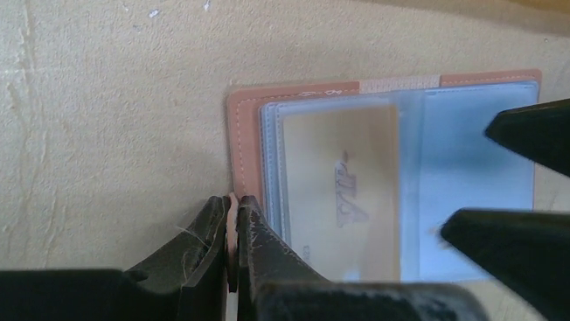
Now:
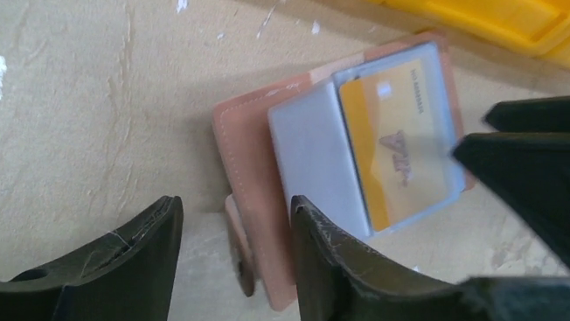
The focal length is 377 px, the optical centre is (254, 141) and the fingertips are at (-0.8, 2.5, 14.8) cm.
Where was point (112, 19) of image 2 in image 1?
[0, 7]
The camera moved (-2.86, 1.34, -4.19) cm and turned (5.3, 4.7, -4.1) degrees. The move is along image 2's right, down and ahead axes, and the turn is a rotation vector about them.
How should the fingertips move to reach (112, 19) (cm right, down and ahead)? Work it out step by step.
In image 1: (0, 7)
Lens distortion: small
With the camera's turn undone = (0, 7) rotated by (-5.3, -4.7, 4.1) degrees = (-29, 19)
Shift in x = -29 - 112 = -141 px
Pixels from centre = -29 - 254 = -283 px
Depth = (focal length * move right - pixels from centre * move ahead) / shift = (377 * (-2.86) - (-283) * (-4.19)) / (-141) = (-1078.22 - 1185.77) / (-141) = -2263.99 / (-141) = 16.1 cm
Right of the camera = (x - centre x) * depth / focal length = (112 - 254) * 16.1 / 377 = -6.1 cm
Down from the camera = (y - centre y) * depth / focal length = (19 - 141) * 16.1 / 377 = -5.2 cm
From the fingertips = (right, down, depth) - fingertips = (-6.1, -5.2, 16.1) - (-0.8, 2.5, 14.8) = (-5.3, -7.7, 1.3) cm
Would the fingertips close on that exact spot? no
